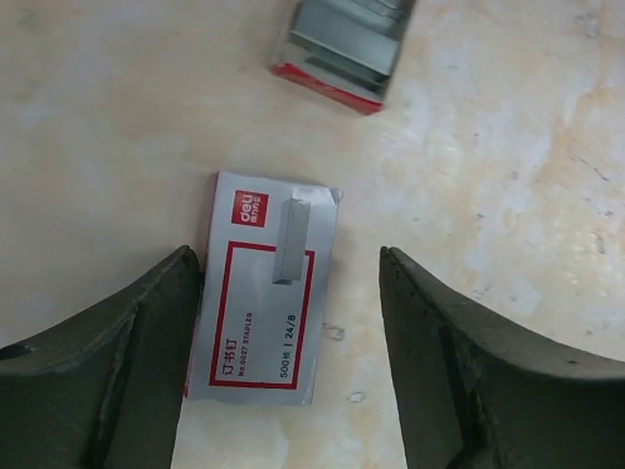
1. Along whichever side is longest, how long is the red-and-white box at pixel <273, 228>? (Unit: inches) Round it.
Roughly 3 inches.
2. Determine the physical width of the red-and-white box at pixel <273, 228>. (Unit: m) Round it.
The red-and-white box at pixel <273, 228>: about 0.04 metres.
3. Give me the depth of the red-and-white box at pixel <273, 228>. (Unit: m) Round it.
That's 0.15 metres.
